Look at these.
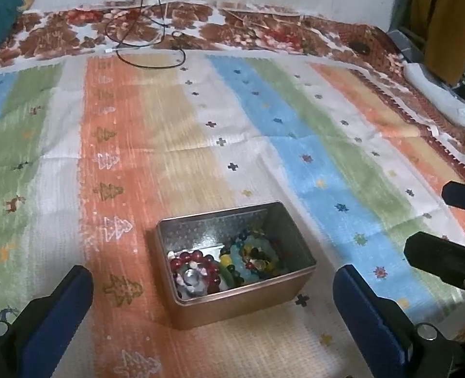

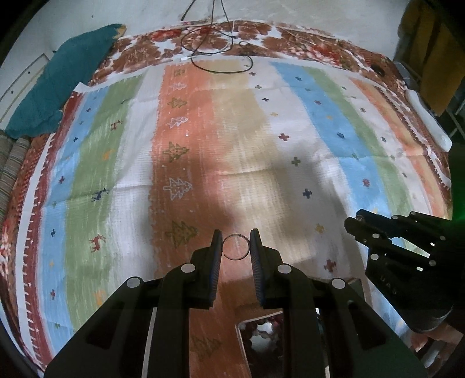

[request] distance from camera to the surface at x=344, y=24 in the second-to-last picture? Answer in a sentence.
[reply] The surface at x=344, y=24 in the second-to-last picture sits 113.9 cm from the camera.
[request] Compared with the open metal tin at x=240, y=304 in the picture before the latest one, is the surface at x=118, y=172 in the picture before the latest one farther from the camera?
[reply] Yes
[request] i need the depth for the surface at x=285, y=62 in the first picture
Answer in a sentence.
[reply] Measured from the camera, the surface at x=285, y=62 in the first picture is 84.2 cm away.
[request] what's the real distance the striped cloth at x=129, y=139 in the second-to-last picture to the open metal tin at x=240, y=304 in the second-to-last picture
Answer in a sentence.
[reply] The direct distance between the striped cloth at x=129, y=139 in the second-to-last picture and the open metal tin at x=240, y=304 in the second-to-last picture works out to 32.2 cm.
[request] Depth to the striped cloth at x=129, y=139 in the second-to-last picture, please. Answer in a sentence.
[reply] The camera is separated from the striped cloth at x=129, y=139 in the second-to-last picture by 45.9 cm.
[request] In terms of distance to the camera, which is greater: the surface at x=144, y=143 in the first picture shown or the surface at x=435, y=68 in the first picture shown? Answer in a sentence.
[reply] Of the surface at x=144, y=143 in the first picture shown and the surface at x=435, y=68 in the first picture shown, the one farther from the camera is the surface at x=435, y=68 in the first picture shown.
